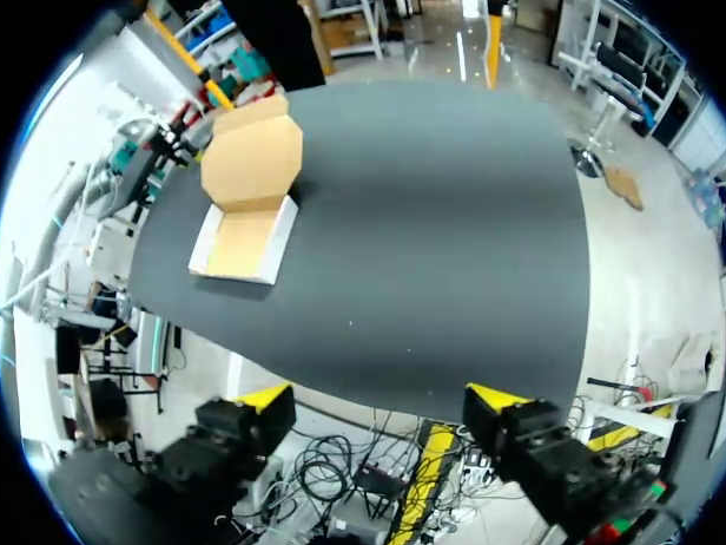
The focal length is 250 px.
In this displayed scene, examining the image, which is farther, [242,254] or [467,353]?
[242,254]

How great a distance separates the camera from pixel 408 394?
0.287 meters

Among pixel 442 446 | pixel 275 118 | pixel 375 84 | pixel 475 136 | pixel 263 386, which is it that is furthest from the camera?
pixel 263 386

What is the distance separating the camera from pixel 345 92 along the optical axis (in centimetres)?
51.5

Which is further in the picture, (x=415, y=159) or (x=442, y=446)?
(x=442, y=446)

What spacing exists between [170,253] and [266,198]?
36.7 centimetres

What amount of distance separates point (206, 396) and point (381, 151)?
1623 mm

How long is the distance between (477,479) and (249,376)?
1.255m

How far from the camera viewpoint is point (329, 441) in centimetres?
86.6

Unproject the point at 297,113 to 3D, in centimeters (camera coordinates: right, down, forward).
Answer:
(-17.3, -41.4, 53.0)

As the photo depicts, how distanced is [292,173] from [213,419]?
36.0 centimetres

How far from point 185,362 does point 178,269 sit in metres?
1.309

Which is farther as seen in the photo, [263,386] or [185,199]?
[263,386]

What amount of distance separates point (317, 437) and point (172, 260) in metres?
0.890

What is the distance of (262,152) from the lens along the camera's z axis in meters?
0.361

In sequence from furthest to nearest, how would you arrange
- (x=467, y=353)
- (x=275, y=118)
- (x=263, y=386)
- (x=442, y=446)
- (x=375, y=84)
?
1. (x=263, y=386)
2. (x=442, y=446)
3. (x=375, y=84)
4. (x=275, y=118)
5. (x=467, y=353)

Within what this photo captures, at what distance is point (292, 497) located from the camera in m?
0.750

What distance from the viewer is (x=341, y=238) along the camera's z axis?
0.376 metres

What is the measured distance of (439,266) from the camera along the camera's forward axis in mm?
327

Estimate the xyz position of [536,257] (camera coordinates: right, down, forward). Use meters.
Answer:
(0.251, -0.027, 0.295)

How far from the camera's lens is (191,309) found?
42.3 centimetres

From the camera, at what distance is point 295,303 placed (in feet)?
1.190

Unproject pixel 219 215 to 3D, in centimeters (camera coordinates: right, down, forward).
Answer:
(-30.2, -12.6, 45.0)
